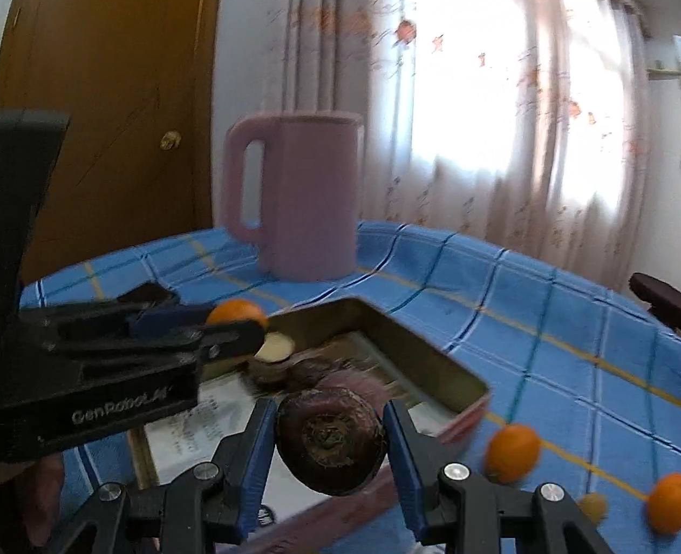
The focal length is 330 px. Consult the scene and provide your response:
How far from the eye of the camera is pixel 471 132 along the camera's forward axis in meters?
1.115

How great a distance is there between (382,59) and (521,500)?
3.875 feet

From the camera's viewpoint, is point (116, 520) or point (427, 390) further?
point (427, 390)

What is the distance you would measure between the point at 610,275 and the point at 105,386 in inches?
94.59

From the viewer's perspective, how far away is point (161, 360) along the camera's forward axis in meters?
0.096

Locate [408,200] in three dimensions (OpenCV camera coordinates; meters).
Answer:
(0.237, -0.272, 1.123)

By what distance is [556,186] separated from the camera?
129.7 centimetres

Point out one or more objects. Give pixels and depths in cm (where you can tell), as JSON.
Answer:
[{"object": "orange", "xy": [236, 310], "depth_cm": 17.5}, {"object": "small yellowish fruit", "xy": [592, 506]}, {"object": "dark brown-purple fruit", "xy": [331, 439], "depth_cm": 10.0}]

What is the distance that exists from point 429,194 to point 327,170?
0.870 metres

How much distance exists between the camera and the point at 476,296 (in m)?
0.380

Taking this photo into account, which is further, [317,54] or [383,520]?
[317,54]

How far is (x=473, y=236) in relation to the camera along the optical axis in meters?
1.270

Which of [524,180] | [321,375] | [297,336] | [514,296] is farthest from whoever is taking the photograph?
[524,180]

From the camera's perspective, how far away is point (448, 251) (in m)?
0.430

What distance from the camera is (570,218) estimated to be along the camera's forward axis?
1419 millimetres

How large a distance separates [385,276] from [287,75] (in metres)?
0.739

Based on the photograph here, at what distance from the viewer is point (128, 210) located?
2.925ft

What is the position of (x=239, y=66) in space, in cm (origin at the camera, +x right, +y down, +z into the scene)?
(-29.6, -66.3, 84.3)
